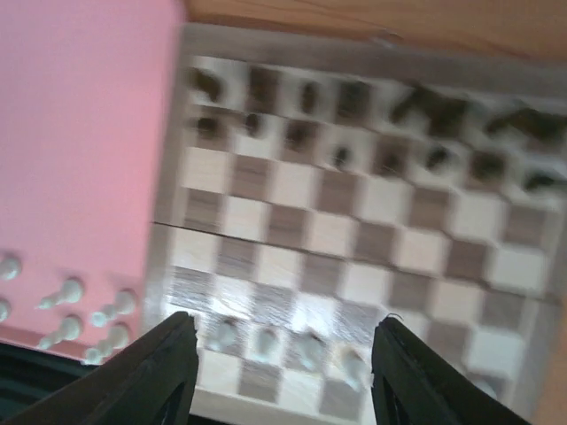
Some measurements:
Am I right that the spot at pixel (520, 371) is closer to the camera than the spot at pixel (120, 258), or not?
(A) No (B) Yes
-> (B)
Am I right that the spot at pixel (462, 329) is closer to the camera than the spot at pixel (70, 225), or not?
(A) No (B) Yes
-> (B)
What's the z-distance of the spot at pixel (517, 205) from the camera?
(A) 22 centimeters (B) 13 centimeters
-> (A)
